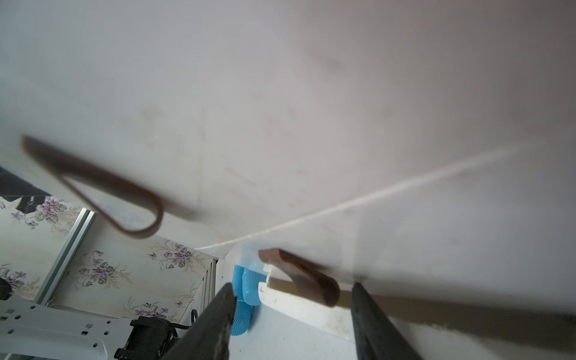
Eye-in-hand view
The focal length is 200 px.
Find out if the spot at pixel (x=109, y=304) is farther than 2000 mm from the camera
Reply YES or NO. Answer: NO.
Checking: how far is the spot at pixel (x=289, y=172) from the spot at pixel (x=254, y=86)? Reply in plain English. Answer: Around 17 mm, point to point.
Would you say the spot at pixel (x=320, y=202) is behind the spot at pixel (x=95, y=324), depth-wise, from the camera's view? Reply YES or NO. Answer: NO.
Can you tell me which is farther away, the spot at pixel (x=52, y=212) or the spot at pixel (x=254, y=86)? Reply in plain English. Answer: It's the spot at pixel (x=52, y=212).
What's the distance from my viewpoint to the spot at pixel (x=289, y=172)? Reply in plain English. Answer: Depth: 43 mm.
